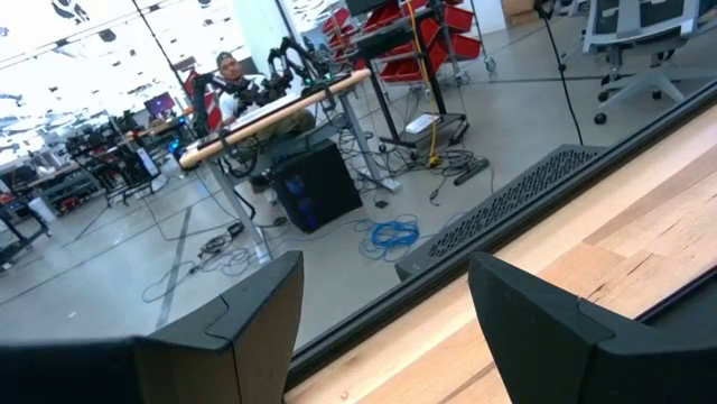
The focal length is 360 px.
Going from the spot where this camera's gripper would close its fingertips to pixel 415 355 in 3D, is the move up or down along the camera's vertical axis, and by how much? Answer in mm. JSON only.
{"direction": "down", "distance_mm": 105}

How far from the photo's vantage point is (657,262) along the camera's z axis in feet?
0.940

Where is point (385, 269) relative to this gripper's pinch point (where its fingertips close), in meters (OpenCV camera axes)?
(0.116, 0.310, 1.740)

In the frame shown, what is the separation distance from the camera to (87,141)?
162.04 inches

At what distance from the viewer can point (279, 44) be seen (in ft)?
9.683

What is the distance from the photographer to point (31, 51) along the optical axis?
3708mm

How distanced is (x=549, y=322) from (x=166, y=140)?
487.9 centimetres

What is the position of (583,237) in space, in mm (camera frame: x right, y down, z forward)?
(212, 31, 344)

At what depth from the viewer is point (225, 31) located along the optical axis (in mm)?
3964

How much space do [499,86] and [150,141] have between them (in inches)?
154.48

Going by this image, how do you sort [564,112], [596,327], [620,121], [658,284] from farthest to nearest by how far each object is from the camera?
[564,112] > [620,121] > [658,284] > [596,327]

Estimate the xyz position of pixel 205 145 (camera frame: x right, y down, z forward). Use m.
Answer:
(-0.884, -0.339, 2.052)

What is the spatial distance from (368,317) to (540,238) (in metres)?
0.191

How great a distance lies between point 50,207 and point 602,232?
18.727 ft

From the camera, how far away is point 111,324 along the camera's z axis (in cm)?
234.2

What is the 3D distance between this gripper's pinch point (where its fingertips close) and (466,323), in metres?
0.229

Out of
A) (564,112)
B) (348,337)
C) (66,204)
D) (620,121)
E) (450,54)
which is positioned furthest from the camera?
(66,204)

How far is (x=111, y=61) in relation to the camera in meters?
3.938

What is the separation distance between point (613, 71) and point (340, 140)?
6.370ft

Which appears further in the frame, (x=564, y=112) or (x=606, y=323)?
(x=564, y=112)

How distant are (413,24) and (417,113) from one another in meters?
1.053

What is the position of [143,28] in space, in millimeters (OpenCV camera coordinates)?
(-2377, -1929, 3926)

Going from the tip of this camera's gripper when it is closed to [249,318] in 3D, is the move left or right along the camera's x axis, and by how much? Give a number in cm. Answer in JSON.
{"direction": "left", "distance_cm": 3.0}

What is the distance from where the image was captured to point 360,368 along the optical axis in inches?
12.20

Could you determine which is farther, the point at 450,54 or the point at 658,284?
the point at 450,54

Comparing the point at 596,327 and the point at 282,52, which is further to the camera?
the point at 282,52

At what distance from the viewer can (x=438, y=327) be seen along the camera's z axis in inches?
12.47
